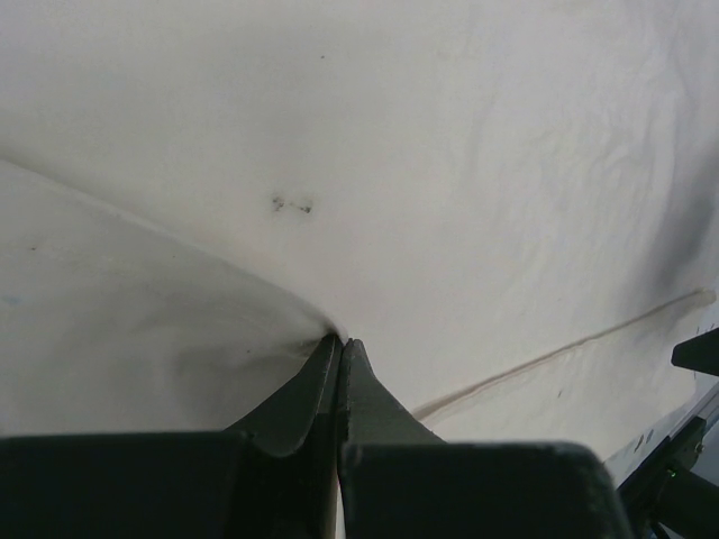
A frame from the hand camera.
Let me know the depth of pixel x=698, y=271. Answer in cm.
38.5 cm.

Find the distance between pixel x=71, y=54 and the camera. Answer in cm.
10.3 cm.

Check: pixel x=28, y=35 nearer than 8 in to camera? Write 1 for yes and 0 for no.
1

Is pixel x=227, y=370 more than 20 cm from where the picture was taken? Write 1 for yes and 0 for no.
0

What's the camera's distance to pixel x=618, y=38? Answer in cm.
22.5 cm.

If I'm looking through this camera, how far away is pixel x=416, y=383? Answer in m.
0.206 m.

